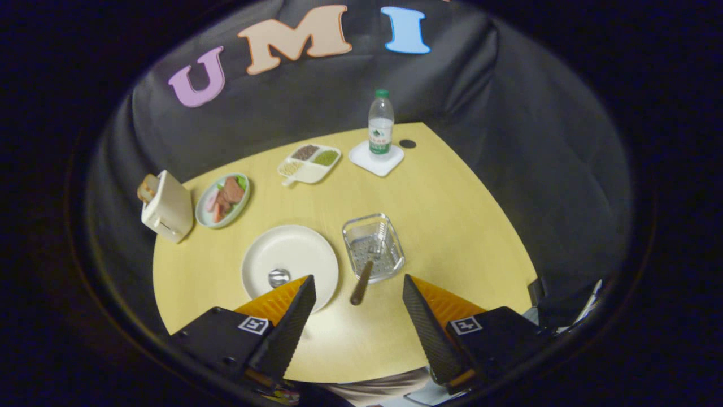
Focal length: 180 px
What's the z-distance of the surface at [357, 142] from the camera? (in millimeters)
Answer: 600 mm from the camera.
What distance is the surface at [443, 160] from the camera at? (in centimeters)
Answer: About 52.4 cm from the camera.
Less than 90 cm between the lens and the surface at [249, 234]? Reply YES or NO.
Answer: YES
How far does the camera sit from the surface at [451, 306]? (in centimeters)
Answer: That's 8.8 cm.
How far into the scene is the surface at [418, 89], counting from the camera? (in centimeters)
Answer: The camera is 55.4 cm from the surface at [418, 89].
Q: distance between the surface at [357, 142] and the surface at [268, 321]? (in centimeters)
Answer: I get 63.3 cm.
